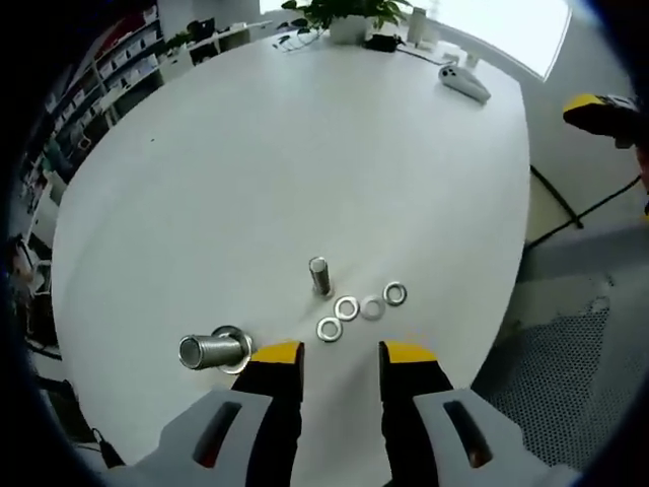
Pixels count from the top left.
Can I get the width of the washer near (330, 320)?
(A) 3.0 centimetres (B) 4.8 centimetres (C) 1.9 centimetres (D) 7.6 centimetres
C
